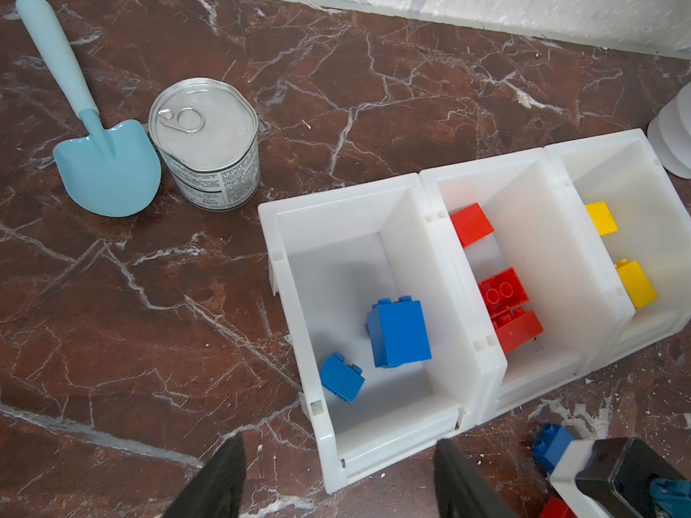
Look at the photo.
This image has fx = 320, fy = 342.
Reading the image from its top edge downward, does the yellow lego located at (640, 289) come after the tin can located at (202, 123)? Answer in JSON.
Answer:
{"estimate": "yes"}
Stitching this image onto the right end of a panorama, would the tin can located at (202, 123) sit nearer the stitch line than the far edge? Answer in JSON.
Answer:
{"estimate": "yes"}
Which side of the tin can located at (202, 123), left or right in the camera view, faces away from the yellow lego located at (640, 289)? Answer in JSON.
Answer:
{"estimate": "left"}
